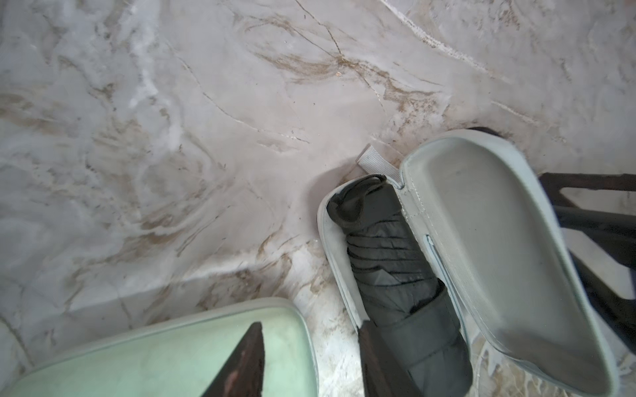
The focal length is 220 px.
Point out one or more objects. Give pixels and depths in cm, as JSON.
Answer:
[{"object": "shut mint green sleeve", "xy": [154, 354], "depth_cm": 13.0}, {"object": "black umbrella", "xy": [388, 262], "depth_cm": 16.4}]

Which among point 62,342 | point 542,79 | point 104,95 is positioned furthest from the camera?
point 542,79

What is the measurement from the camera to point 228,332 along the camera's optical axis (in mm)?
139

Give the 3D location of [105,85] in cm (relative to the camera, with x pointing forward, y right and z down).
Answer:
(18.2, -17.1, -9.3)

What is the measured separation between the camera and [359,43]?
234 millimetres

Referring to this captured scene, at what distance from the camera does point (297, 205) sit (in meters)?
0.20

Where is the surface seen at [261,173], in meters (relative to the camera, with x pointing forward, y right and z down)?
(0.196, -0.046, -0.027)

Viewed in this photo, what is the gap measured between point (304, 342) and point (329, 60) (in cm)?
23.6

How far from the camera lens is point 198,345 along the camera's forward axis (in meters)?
0.13

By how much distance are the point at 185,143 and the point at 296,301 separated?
0.15 meters

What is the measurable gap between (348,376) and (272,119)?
0.22 m

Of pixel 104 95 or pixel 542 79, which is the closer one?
pixel 104 95

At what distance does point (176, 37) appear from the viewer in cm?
19.9

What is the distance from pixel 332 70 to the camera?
224 mm

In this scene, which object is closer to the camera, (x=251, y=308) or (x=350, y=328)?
(x=251, y=308)

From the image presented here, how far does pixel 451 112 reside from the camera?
24.4 centimetres

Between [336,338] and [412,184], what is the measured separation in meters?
0.14

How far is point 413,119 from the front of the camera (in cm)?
23.3
